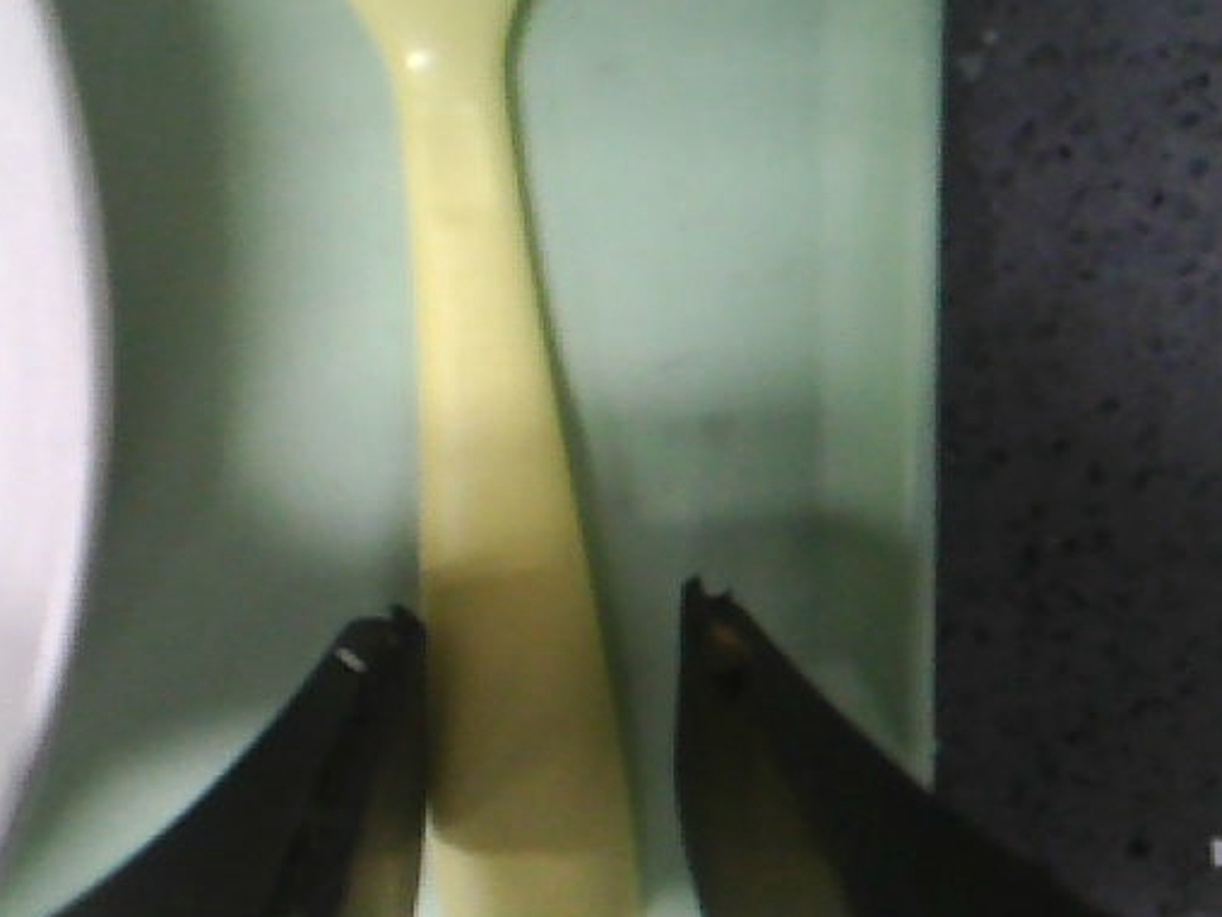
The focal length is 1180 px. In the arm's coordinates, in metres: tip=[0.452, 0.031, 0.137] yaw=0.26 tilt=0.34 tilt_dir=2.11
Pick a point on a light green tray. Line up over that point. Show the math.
Light green tray: at (732, 44)
Where the gripper would land: (560, 679)
Error right in the picture ≈ 0.020 m
Error up in the picture ≈ 0.066 m
Picture right, in the arm's axes = (cos(yaw), sin(yaw)) = (cos(0.26), sin(0.26)) = (0.966, 0.257)
Picture up, in the arm's axes = (-sin(yaw), cos(yaw)) = (-0.257, 0.966)
Move = error right * picture right + error up * picture up = 0.020 * (0.966, 0.257) + 0.066 * (-0.257, 0.966) = (0.002, 0.069) m
Target = tip + move = (0.452, 0.031) + (0.002, 0.069) = (0.454, 0.100) m
Length of the move = sqrt(0.002^2 + 0.069^2) = 0.069 m
Lined up before moving (within 0.02 m)? 0.069 >= 0.02, so no
